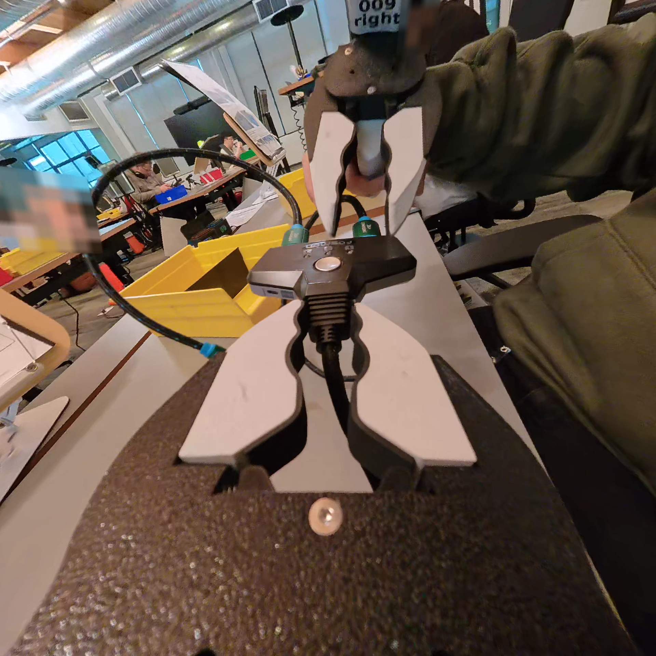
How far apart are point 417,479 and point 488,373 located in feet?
0.800

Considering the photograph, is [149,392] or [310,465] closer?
[310,465]

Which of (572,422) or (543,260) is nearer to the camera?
(572,422)

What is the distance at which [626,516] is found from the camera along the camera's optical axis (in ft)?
0.594

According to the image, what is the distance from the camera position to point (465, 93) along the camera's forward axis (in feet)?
0.789

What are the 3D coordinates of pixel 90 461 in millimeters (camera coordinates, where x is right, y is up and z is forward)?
(-298, -166, 344)

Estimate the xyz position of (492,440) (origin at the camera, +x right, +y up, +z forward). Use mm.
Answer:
(40, -27, 66)

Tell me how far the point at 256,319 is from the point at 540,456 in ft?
1.174

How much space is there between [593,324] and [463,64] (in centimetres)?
24.4

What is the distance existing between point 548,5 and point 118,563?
1.416m

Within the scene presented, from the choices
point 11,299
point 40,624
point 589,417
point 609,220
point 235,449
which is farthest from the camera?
point 11,299

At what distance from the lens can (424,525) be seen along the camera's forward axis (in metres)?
0.048

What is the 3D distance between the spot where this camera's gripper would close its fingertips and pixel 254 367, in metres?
0.065

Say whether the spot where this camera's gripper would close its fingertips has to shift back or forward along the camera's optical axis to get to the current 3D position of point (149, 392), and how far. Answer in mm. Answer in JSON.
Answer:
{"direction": "forward", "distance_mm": 275}

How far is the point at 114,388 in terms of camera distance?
454mm

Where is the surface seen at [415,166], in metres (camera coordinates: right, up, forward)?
(0.059, 0.109, 0.187)

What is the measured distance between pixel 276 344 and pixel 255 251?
0.515m

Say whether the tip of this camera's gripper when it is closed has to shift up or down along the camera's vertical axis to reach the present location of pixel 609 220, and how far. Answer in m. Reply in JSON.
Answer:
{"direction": "up", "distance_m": 0.083}

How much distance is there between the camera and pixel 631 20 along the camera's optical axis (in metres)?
0.444

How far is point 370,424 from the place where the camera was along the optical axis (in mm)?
70

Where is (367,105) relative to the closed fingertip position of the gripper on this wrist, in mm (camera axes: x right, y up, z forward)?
(30, 156, 63)

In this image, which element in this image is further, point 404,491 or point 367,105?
point 367,105

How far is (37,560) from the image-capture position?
0.263m

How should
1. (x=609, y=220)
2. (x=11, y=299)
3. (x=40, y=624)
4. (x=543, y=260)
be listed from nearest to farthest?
(x=40, y=624) → (x=609, y=220) → (x=543, y=260) → (x=11, y=299)

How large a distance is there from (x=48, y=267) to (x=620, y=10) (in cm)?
222.1

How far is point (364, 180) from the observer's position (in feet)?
0.845

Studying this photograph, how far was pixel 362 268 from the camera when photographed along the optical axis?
15.0cm
